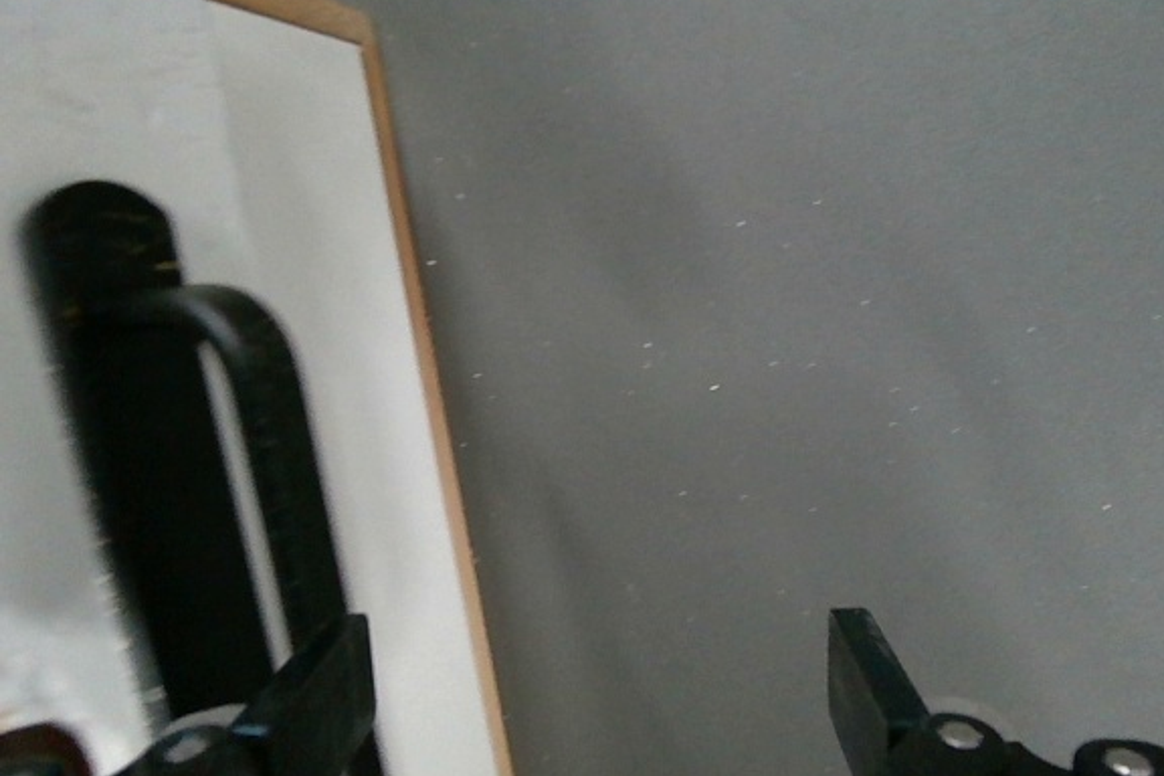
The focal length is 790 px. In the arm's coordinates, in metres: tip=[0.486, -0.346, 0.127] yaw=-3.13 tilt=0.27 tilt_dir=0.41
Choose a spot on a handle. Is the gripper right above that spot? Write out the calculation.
Handle: pixel (296, 479)
Going straight down, the gripper lands at: (715, 461)
Offset right in the image: about -0.069 m
Offset up in the image: about 0.037 m, after correcting for the viewing angle (in raw pixels, the point is below the landing spot)
Image right, in the arm's axes = (cos(yaw), sin(yaw)) = (cos(-3.13), sin(-3.13)) = (-1.000, -0.012)
Image up, in the arm's axes = (-sin(yaw), cos(yaw)) = (0.012, -1.000)
Move = offset right * image right + offset up * image up = -0.069 * (-1.000, -0.012) + 0.037 * (0.012, -1.000) = (0.069, -0.036) m
Target = tip + move = (0.486, -0.346) + (0.069, -0.036) = (0.555, -0.382) m
Distance to move = sqrt(0.069^2 + (-0.036)^2) = 0.078 m
Lined up (within 0.02 m)? 0.078 >= 0.02, so no
